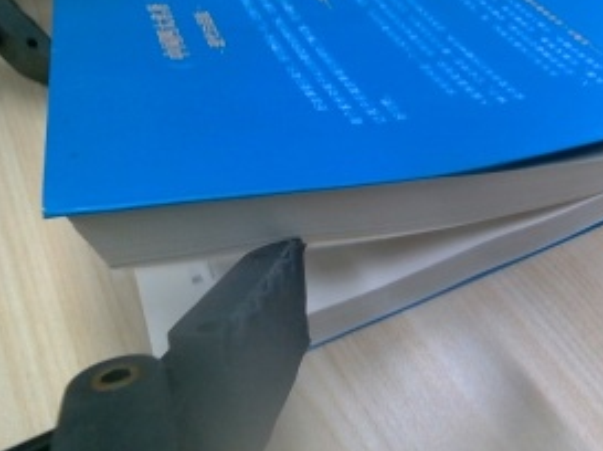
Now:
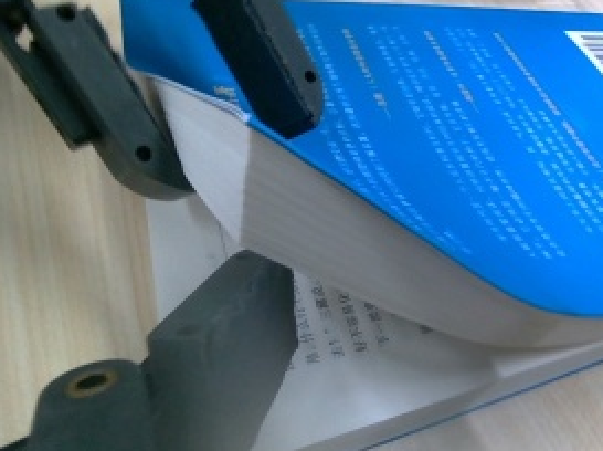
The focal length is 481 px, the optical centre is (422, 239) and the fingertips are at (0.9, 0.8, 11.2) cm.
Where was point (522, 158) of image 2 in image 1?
[476, 24]
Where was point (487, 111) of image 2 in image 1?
out of view
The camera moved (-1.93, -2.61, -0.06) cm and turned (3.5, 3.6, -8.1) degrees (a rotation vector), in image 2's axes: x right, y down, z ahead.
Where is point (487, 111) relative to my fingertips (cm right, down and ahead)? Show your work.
Match in image 1: out of view, so can't triangulate
Estimated depth ~ 18.8 cm
Right of the camera = (x - centre x) * depth / focal length = (487 - 422) * 18.8 / 481 = 2.5 cm
Down from the camera = (y - centre y) * depth / focal length = (111 - 239) * 18.8 / 481 = -5.0 cm
Offset = (right, down, depth) - fingertips = (2.5, -5.0, 18.8) - (0.9, 0.8, 11.2) = (1.6, -5.8, 7.6) cm
Between the fingers? no
